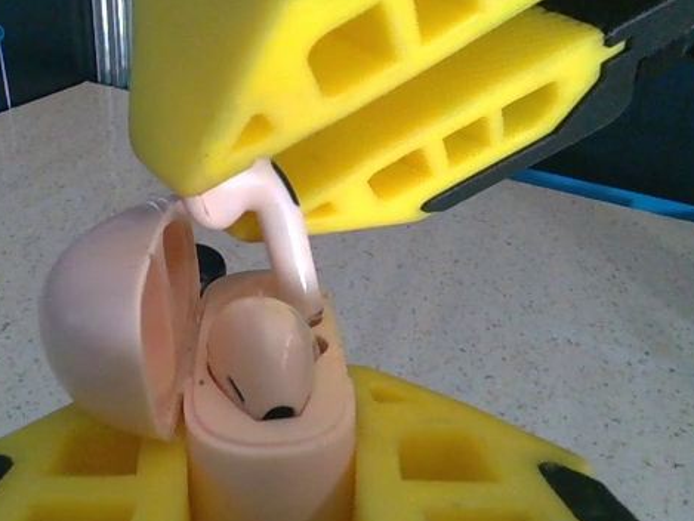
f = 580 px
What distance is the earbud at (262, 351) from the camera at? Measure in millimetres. 64 mm
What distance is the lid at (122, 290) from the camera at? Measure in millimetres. 61 mm
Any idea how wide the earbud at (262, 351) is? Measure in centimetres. 1.3 cm
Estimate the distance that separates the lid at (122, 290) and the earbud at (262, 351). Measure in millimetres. 17 mm
